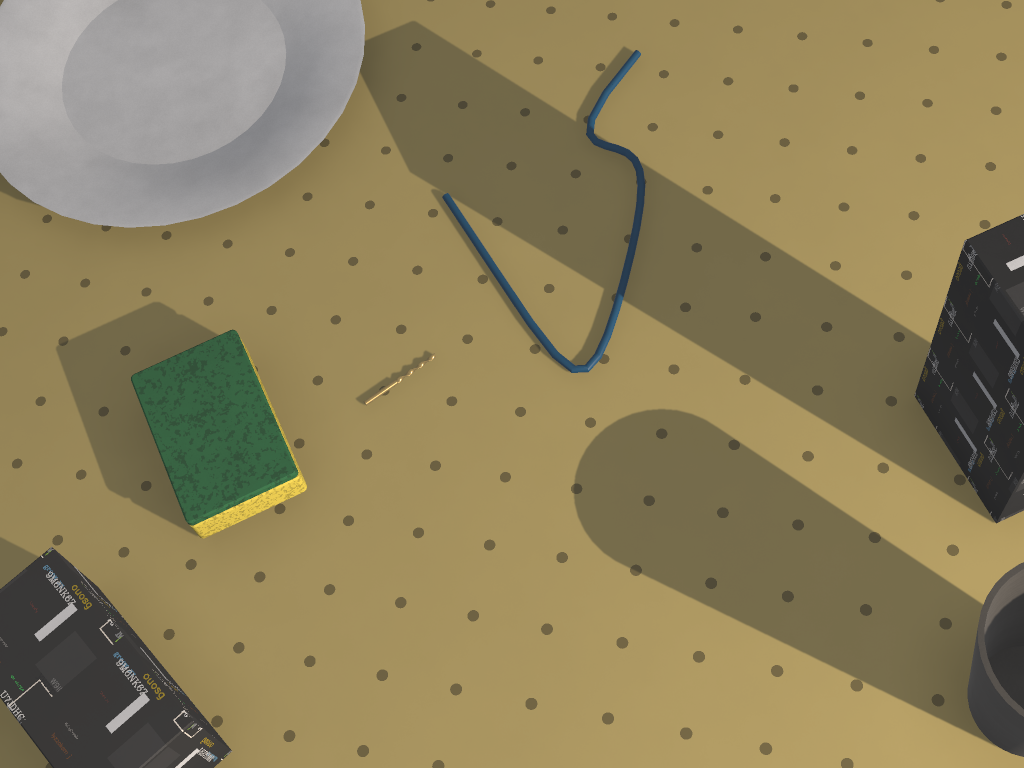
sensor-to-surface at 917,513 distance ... 82.2 cm
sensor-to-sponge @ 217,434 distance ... 85.7 cm
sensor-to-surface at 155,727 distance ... 74.2 cm
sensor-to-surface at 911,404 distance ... 85.0 cm
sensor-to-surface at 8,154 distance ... 97.5 cm
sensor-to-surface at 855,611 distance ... 80.2 cm
